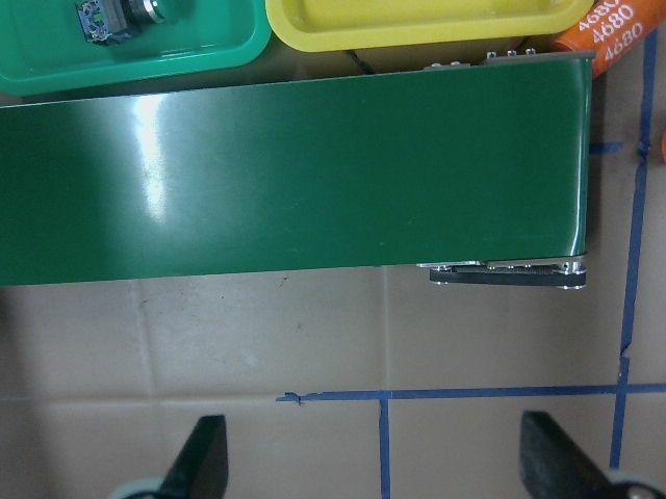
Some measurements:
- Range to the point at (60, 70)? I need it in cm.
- Looks like 43.5 centimetres.
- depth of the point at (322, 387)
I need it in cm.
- Roughly 50.1 centimetres.
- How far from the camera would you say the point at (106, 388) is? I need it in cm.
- Estimated at 51.5 centimetres.
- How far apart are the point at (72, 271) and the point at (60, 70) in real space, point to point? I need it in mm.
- roughly 186 millimetres
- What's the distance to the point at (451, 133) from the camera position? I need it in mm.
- The camera is 366 millimetres from the point at (451, 133).
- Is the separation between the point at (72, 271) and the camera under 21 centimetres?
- No.
